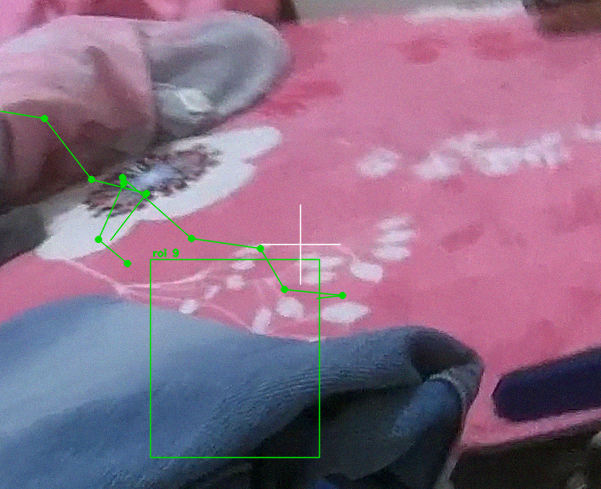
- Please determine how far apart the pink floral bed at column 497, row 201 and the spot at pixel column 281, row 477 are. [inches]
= 8.4
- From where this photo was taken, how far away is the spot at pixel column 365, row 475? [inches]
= 6.7
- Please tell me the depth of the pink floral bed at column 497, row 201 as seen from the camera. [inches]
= 13.1
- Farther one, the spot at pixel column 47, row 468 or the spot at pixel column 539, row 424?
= spot at pixel column 539, row 424
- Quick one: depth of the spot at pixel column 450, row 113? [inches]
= 19.5
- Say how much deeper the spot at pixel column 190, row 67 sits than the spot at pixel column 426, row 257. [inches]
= 15.7
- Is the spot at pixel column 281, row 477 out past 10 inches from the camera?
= Nope
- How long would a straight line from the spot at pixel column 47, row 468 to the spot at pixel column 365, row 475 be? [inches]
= 3.2
